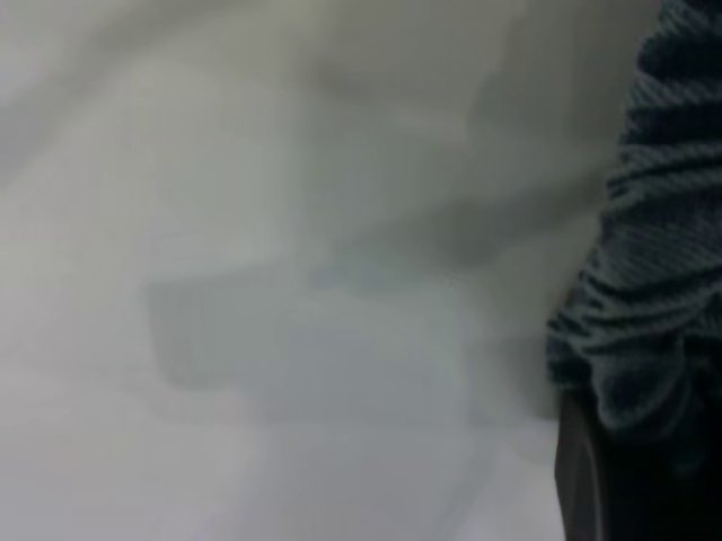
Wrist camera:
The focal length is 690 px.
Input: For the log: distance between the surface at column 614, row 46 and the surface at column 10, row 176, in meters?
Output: My estimate is 0.110 m.
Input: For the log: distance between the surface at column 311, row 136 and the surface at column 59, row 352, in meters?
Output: My estimate is 0.070 m.
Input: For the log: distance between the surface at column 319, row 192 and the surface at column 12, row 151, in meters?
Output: My estimate is 0.056 m.
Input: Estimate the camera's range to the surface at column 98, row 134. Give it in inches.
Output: About 5.0 in.
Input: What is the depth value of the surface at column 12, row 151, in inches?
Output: Somewhere near 5.0 in.
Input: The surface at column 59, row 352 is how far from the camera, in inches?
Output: Looks like 5.7 in.
